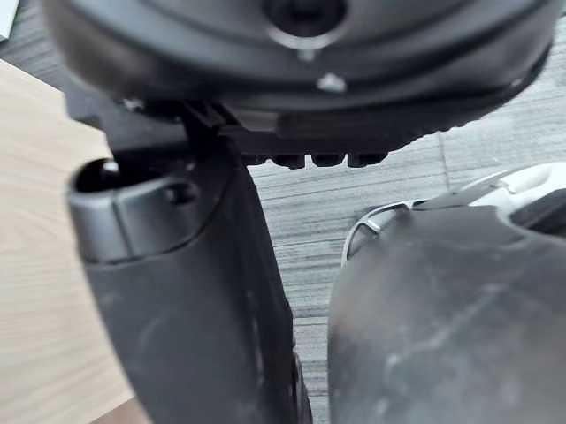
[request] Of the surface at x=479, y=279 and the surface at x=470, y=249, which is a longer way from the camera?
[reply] That would be the surface at x=470, y=249.
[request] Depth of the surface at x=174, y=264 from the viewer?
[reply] Depth: 51 millimetres.
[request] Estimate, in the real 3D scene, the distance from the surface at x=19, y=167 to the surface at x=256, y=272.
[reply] The distance is about 376 millimetres.
